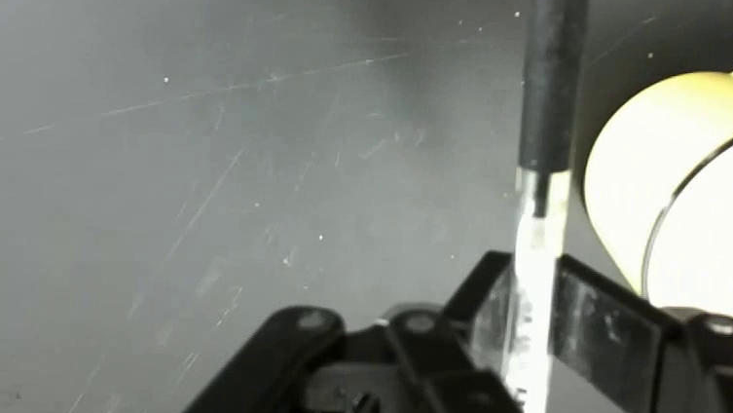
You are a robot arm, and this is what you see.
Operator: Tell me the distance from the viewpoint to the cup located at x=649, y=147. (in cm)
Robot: 24.2 centimetres
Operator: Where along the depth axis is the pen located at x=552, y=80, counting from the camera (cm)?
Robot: 13.9 centimetres
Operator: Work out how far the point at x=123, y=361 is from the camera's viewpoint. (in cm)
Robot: 32.8 centimetres
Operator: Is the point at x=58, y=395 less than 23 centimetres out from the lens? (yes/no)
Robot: no
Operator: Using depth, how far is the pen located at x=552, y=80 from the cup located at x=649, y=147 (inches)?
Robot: 4.7 inches
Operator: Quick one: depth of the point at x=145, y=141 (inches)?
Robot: 11.4 inches
